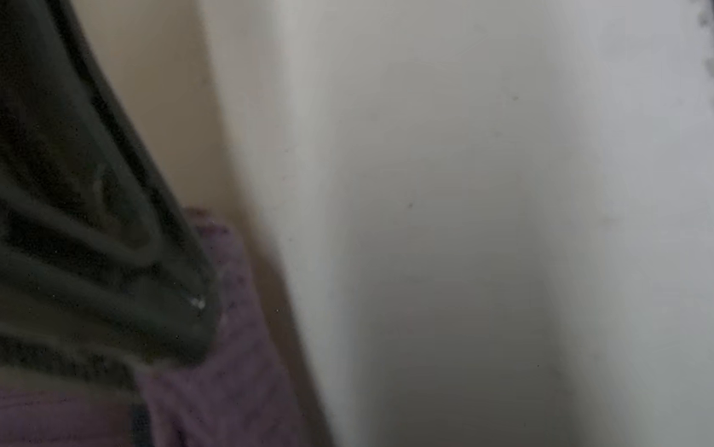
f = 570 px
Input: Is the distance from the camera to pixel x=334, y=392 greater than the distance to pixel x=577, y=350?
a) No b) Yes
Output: b
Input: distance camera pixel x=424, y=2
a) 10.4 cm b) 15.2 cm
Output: a
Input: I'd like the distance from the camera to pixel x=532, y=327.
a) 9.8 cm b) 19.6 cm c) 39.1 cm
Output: a
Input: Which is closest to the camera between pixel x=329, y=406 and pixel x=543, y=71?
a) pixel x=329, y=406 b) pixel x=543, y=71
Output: b
